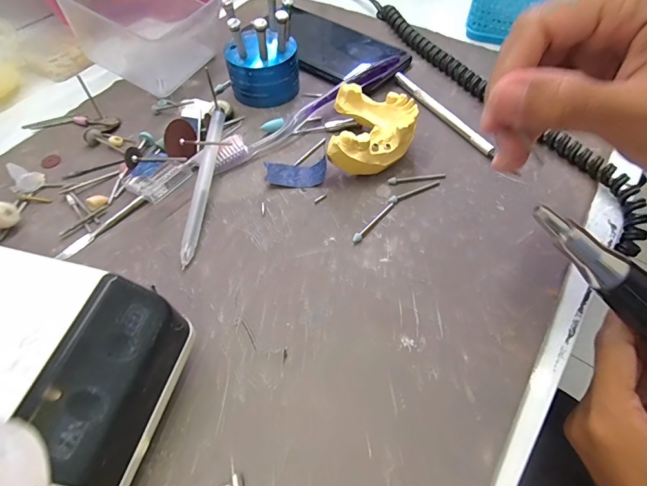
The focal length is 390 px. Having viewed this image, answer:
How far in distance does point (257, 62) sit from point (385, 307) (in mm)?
216

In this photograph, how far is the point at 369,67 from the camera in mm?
334

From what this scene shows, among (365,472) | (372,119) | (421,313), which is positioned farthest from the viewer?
(372,119)

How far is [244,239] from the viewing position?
0.253 m

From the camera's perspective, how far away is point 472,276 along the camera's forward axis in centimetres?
23.5

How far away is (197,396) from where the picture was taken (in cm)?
19.8

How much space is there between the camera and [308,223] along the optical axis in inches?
10.23

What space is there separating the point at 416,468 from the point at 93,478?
5.17 inches

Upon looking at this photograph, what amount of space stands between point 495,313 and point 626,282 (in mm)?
62

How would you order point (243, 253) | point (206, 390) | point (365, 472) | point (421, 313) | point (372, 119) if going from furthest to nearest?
point (372, 119)
point (243, 253)
point (421, 313)
point (206, 390)
point (365, 472)

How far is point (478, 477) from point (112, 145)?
12.59 inches

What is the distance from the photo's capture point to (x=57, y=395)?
0.138 m

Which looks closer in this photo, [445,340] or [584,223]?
[445,340]

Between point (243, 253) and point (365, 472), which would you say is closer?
point (365, 472)

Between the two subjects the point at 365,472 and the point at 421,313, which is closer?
the point at 365,472

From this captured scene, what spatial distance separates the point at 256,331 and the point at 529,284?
16.0 cm

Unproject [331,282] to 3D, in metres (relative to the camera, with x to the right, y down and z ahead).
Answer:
(0.005, 0.023, 0.234)

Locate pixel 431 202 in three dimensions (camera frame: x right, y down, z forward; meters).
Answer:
(0.074, -0.028, 0.269)

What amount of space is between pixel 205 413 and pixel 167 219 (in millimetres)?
131

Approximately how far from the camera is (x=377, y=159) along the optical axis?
0.269 meters

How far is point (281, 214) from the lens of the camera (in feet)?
0.868

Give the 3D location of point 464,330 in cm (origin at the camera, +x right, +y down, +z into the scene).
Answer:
(7.7, 4.8, 21.5)

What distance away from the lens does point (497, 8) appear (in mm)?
363
